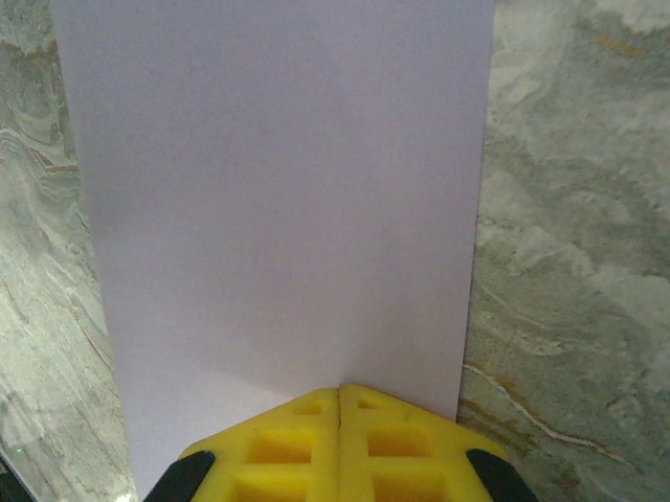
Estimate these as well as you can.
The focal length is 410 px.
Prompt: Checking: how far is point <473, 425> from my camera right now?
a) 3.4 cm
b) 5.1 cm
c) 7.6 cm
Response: c

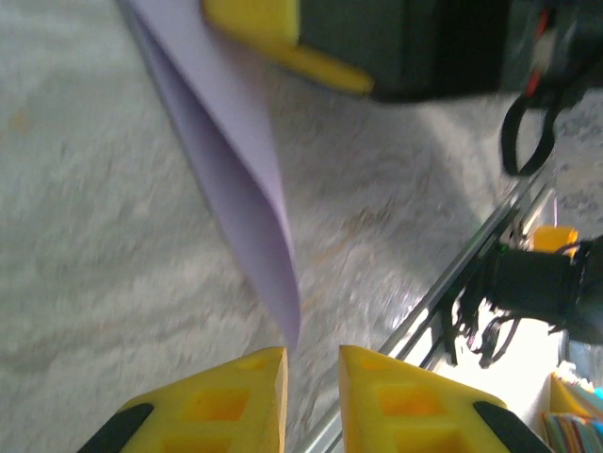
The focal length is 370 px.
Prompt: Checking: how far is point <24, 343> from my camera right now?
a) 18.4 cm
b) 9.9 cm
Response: b

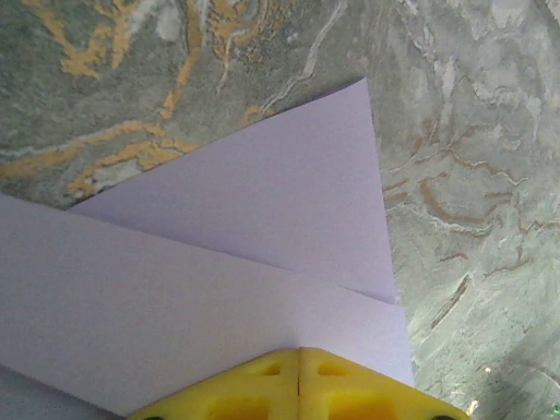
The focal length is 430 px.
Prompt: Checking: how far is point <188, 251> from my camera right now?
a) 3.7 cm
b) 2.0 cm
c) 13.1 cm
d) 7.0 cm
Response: d

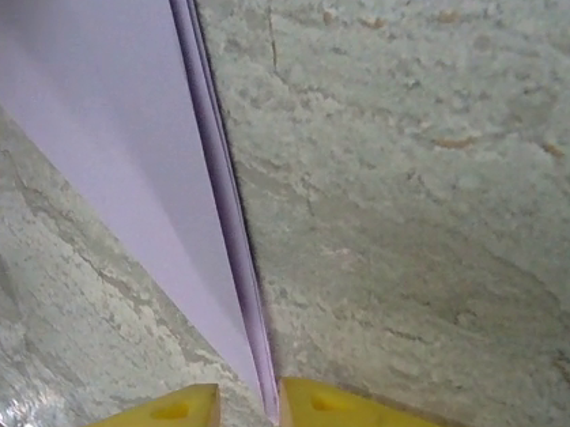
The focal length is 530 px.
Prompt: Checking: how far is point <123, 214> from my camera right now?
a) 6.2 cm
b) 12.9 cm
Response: b

